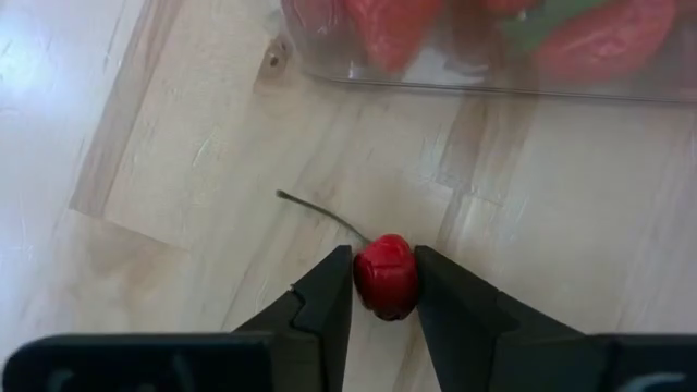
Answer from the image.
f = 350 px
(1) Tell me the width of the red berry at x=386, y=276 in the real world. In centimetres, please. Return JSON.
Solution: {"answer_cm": 1.8}
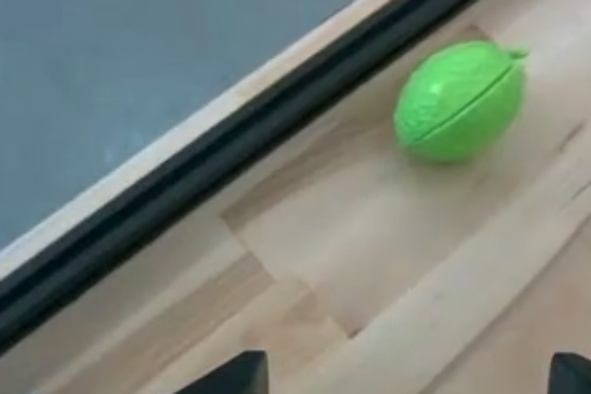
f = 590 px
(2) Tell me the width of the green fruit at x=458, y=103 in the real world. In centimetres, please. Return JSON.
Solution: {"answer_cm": 5.1}
